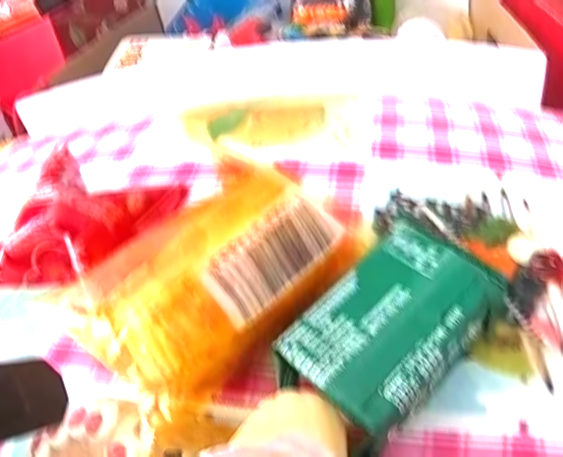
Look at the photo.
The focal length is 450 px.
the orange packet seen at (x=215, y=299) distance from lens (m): 0.13
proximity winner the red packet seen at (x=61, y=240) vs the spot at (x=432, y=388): spot at (x=432, y=388)
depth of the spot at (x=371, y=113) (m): 0.24
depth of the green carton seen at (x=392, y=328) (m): 0.13
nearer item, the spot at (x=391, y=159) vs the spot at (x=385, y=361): spot at (x=385, y=361)
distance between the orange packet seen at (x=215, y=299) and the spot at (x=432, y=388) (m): 0.07
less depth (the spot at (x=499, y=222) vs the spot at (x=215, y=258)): spot at (x=215, y=258)
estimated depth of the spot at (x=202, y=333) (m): 0.13
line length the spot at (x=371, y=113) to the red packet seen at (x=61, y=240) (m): 0.17
